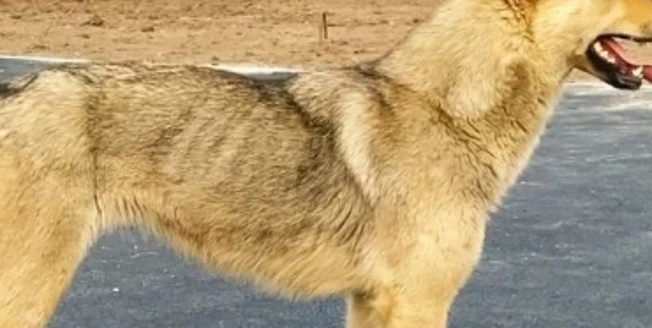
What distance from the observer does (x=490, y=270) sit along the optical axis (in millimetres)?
8139

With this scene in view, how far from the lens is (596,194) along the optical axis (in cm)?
979

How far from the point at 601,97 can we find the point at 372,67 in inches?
322

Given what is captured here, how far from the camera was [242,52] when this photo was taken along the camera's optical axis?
18.0m

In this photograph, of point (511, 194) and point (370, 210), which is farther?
point (511, 194)

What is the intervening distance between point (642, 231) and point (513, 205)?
2.98 feet

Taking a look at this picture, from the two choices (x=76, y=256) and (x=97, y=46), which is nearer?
(x=76, y=256)

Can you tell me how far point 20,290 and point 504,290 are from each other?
11.0 feet

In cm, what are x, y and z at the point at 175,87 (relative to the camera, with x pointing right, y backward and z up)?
(-46, -524, 23)

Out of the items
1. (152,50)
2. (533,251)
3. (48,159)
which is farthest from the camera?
(152,50)

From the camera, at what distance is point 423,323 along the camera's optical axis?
16.4 feet

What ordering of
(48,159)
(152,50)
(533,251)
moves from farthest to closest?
(152,50) > (533,251) > (48,159)

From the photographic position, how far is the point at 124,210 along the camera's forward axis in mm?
5050

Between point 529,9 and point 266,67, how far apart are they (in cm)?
1076

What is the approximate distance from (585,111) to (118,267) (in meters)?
5.33

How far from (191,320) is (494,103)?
2446 mm

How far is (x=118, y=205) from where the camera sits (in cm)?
503

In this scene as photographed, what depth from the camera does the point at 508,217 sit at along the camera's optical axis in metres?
9.24

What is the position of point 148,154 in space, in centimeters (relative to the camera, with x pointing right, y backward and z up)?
(-52, -506, 3)

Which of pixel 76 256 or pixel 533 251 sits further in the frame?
pixel 533 251

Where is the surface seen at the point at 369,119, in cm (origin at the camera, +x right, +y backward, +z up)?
(13, -524, 14)

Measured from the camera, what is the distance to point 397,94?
5313mm

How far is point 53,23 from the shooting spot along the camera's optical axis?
21380 mm
